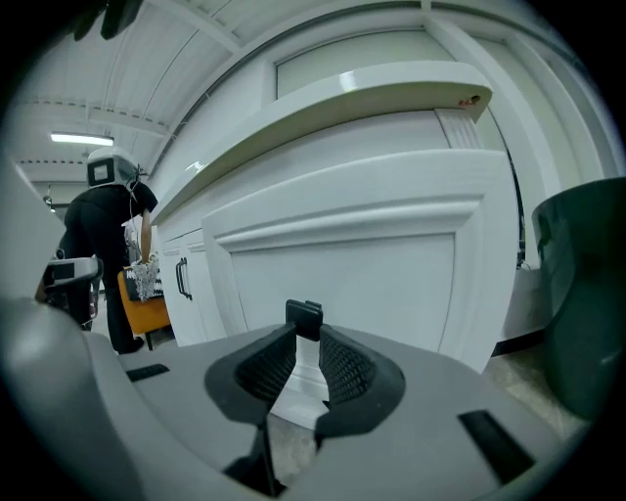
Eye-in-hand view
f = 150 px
Do you think pixel (267, 154) or pixel (185, 258) is closer to the camera?
pixel (267, 154)
How much depth separates pixel (252, 155) from pixel (196, 245)? In cm, please. Leave out the unit.
9.3
Depth of pixel (214, 305) from the viewer? In cm, please. Leave out the unit.
29.1
Pixel (231, 145) is how far from the camera? In cm, please. Leave out the unit.
17.1
